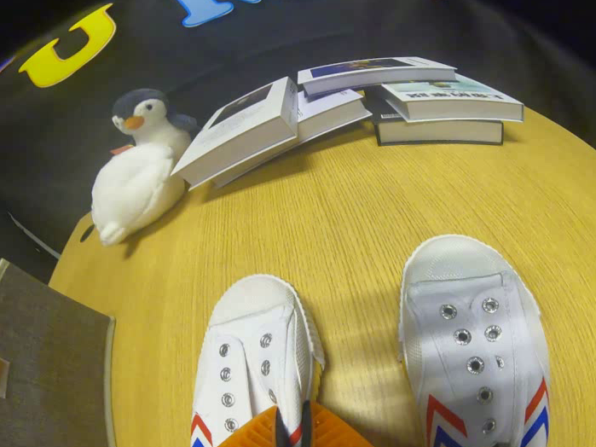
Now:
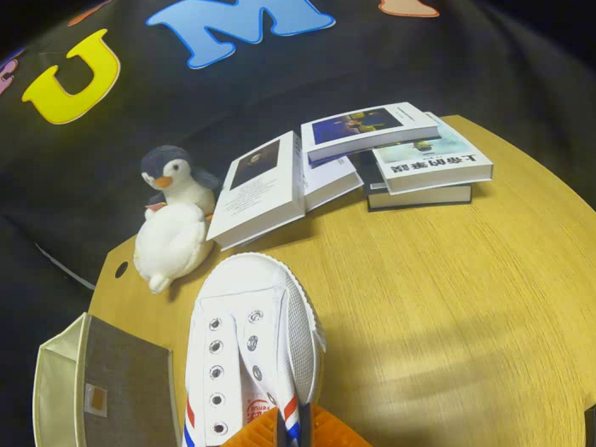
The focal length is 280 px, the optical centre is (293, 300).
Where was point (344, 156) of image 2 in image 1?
[347, 89]
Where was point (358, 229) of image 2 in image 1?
[367, 161]
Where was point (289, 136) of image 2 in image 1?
[283, 80]
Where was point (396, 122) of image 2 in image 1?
[407, 64]
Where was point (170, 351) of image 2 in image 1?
[113, 319]
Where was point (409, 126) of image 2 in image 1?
[422, 66]
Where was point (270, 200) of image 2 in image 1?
[253, 122]
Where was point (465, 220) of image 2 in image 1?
[499, 159]
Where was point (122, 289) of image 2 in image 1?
[83, 253]
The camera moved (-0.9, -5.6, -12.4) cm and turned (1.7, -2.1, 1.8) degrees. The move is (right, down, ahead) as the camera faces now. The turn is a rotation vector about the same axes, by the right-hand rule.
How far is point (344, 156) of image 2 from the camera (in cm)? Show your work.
In image 1: (347, 89)
Lens distortion: too large to triangulate
Depth by eye: about 40.4 cm
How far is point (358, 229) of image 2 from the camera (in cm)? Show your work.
In image 1: (367, 161)
Lens distortion: too large to triangulate
Depth by eye: about 40.2 cm
